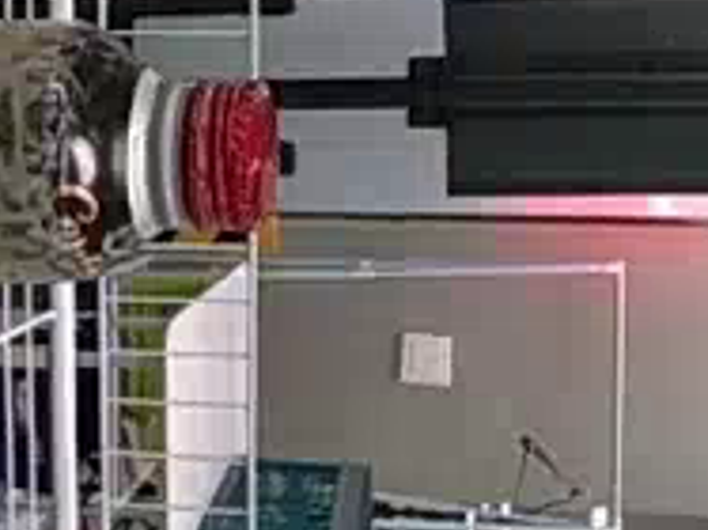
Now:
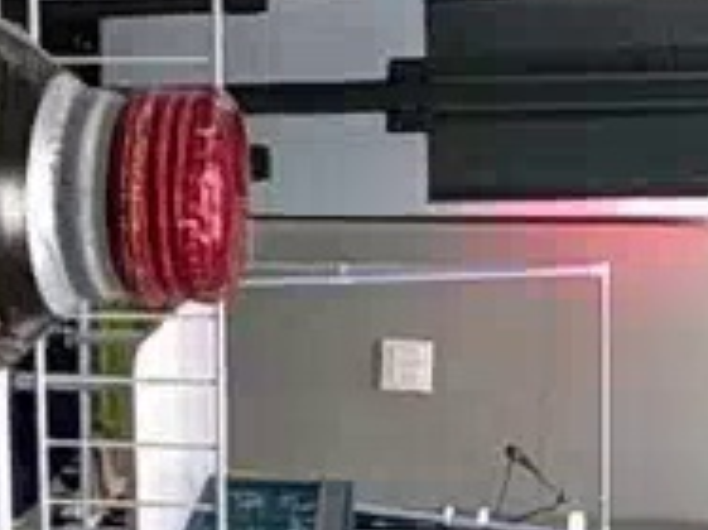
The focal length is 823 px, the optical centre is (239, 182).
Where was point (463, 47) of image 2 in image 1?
[479, 48]
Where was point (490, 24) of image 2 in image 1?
[505, 26]
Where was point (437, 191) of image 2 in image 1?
[455, 185]
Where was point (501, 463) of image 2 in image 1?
[517, 455]
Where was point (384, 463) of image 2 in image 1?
[406, 456]
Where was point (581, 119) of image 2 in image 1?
[594, 116]
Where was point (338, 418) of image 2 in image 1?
[358, 410]
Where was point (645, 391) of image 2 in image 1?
[661, 389]
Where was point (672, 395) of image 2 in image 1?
[687, 393]
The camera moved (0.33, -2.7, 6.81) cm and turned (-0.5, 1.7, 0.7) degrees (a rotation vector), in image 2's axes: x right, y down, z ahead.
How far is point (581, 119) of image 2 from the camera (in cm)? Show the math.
Same point in image 1: (594, 116)
Lens distortion: small
Corrected for the turn = (594, 116) rotated by (0.5, -1.7, -0.7) degrees = (565, 105)
Disparity in x = 565 - 581 = -16 px
Pixels from centre = 565 - 239 = 326 px
Depth = (focal length × move right - pixels from centre × move ahead) / disparity = (823 × 0.33 - 326 × 6.81) / (-16) = (271.59 - 2220.06) / (-16) = -1948.47 / (-16) = 121.8 cm
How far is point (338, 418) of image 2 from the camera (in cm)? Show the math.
Same point in image 1: (358, 410)
Lens distortion: small
Corrected for the turn = (358, 410) rotated by (0.5, -1.7, -0.7) degrees = (336, 400)
Disparity in y = 400 - 418 = -18 px
Pixels from centre = 400 - 182 = 218 px
Depth = (focal length × move down - pixels from centre × move ahead) / disparity = (823 × (-2.7) - 218 × 6.81) / (-18) = (-2222.1 - 1484.58) / (-18) = -3706.68 / (-18) = 205.9 cm
